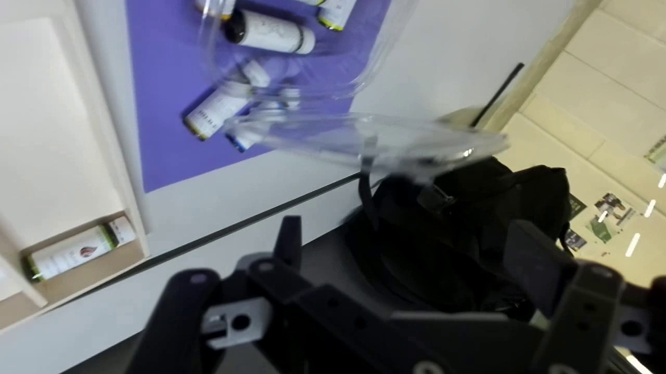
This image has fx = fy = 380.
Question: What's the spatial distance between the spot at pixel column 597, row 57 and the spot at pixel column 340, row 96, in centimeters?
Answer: My estimate is 412.0 centimeters.

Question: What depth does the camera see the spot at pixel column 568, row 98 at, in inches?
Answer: The spot at pixel column 568, row 98 sits about 152.2 inches away.

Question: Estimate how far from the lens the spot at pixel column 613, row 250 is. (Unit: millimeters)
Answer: Approximately 4169 millimeters.

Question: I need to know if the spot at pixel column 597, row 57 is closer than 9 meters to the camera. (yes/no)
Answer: yes

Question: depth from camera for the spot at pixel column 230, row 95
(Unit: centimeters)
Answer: I'd estimate 31.4 centimeters.

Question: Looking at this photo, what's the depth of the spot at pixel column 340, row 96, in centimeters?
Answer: 45.0 centimeters.

